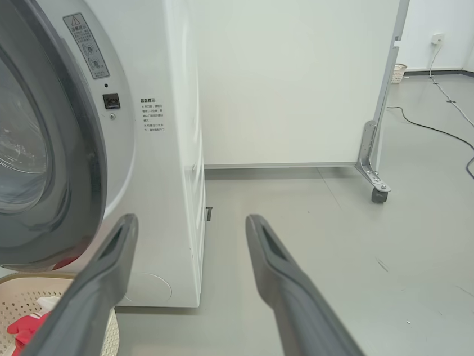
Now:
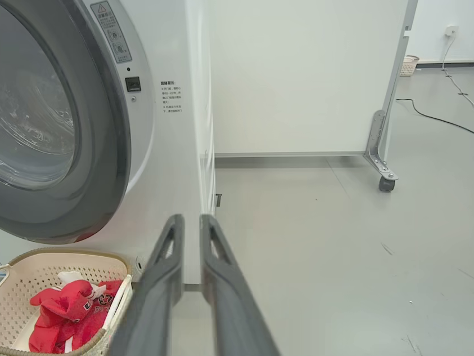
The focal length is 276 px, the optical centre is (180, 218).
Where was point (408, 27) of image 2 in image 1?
[398, 38]
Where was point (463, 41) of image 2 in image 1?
[449, 49]
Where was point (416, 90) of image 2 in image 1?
[405, 98]
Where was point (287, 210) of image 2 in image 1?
[279, 224]
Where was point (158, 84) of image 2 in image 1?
[138, 101]
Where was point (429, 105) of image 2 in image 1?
[418, 113]
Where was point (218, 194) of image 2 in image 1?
[208, 207]
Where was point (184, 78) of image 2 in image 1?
[165, 95]
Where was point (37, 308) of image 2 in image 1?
[15, 337]
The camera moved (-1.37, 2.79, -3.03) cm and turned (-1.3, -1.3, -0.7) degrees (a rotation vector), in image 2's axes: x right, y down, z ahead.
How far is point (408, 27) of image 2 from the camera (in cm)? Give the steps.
Same point in image 1: (398, 38)
Lens distortion: too large to triangulate
Depth ~ 73.8 cm
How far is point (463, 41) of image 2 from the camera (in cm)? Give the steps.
Same point in image 1: (449, 49)
Lens distortion: too large to triangulate
Depth ~ 220.4 cm
